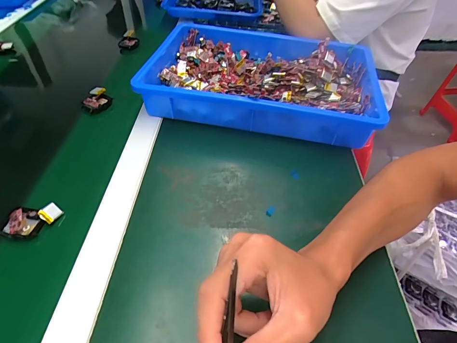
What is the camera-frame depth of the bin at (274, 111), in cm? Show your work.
Edges: (131, 78), (389, 119)
True size across the line of sight ≈ 46.3 cm
Size in pixels = sqrt((389 - 131)^2 + (119 - 78)^2) = 261 px
Focal length ≈ 300 px
Distance = focal length * true size / size in pixels = 300 * 46.3 / 261 = 53.2 cm
